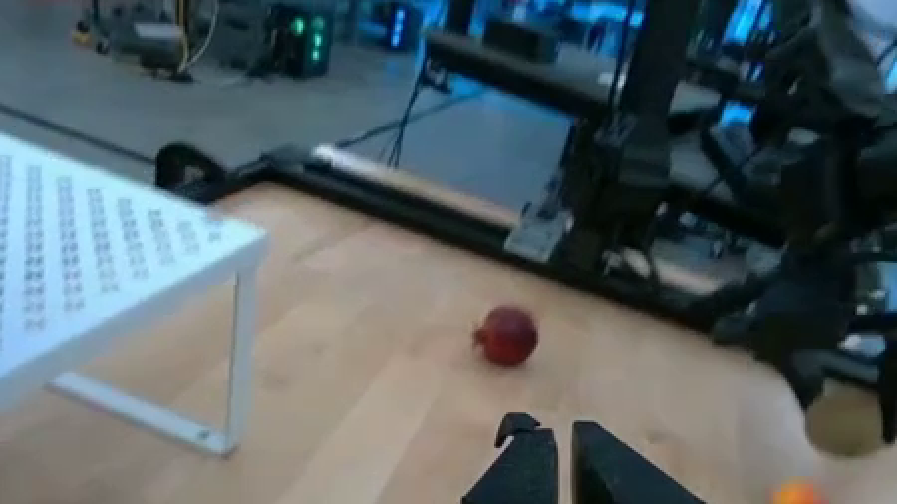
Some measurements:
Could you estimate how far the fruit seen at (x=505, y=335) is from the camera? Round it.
51 cm
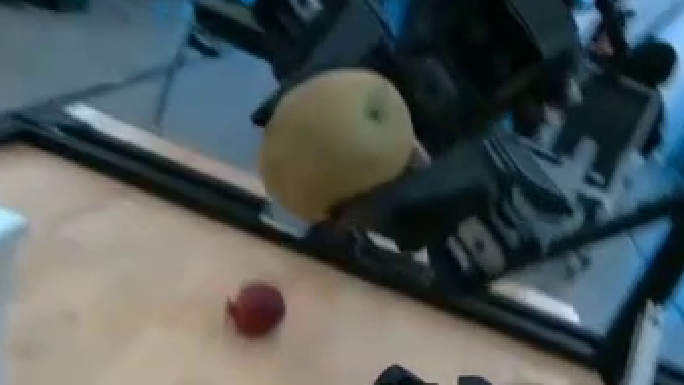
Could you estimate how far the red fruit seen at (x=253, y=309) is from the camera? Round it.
56 cm
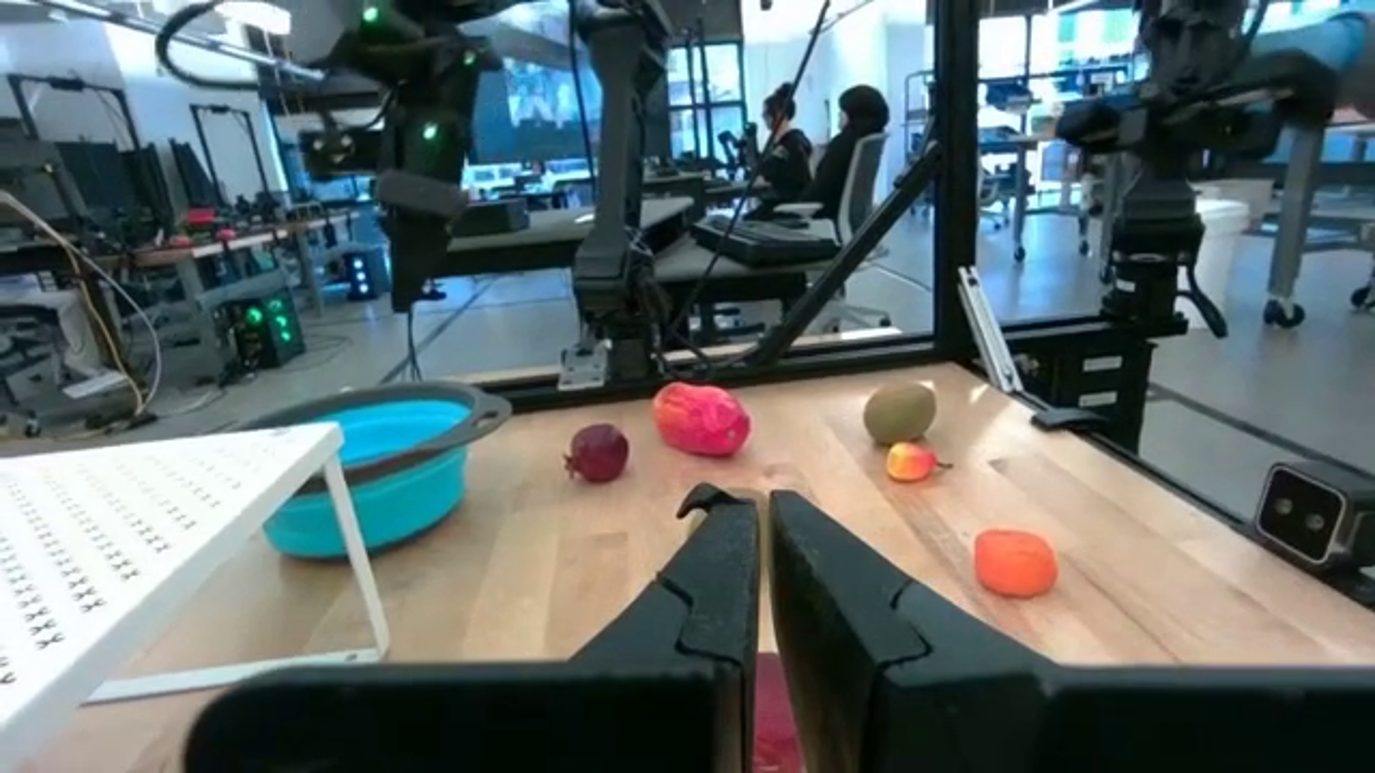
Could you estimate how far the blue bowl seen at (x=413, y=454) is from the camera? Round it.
45 cm
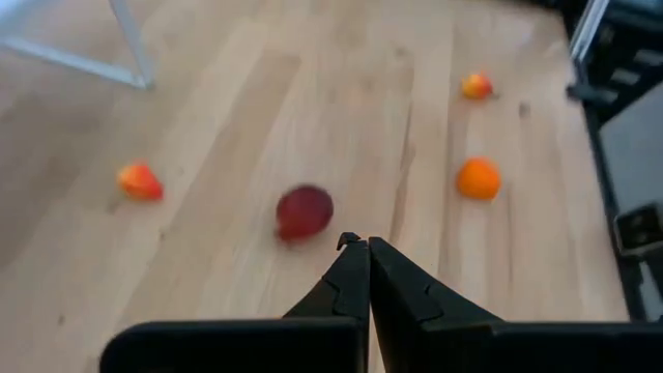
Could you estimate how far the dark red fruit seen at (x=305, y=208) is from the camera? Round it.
26 cm
